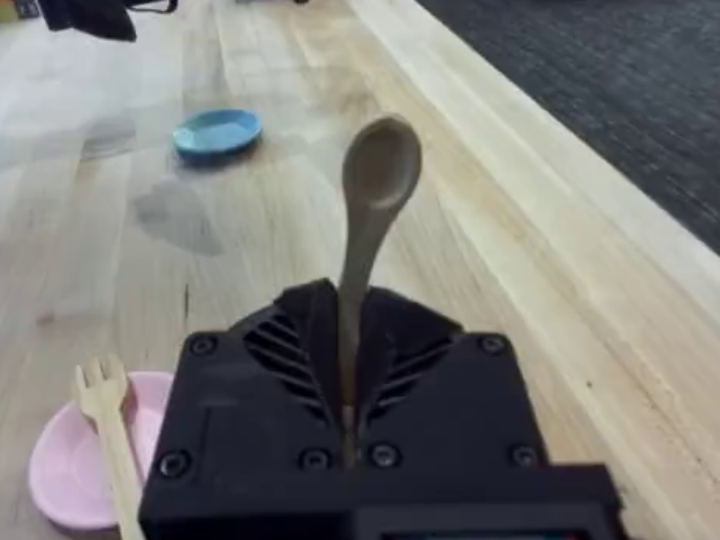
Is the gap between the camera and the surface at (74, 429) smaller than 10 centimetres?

No.

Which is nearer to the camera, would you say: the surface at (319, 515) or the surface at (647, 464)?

The surface at (319, 515).

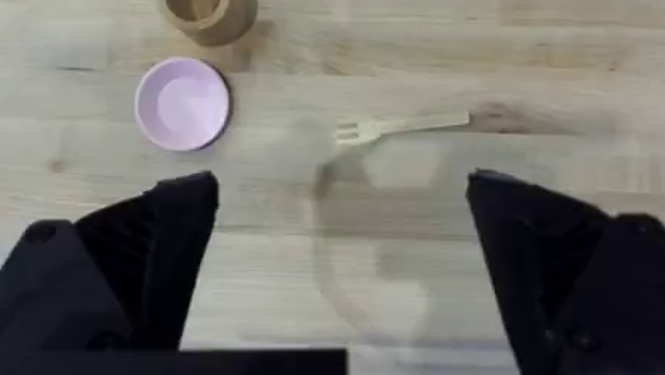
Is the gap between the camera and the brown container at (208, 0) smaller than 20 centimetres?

No.

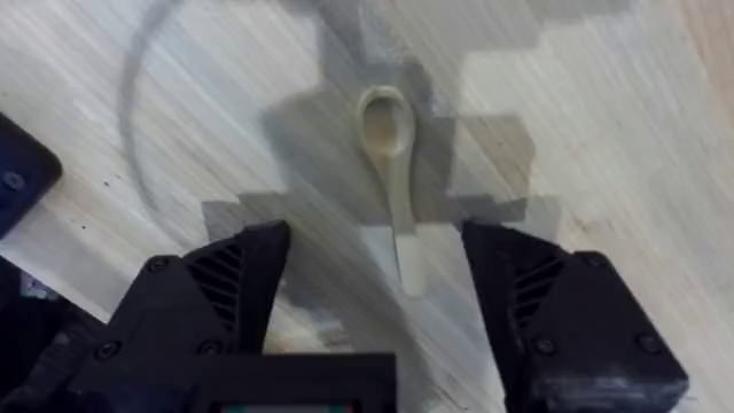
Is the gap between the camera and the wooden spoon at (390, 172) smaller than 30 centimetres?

Yes.

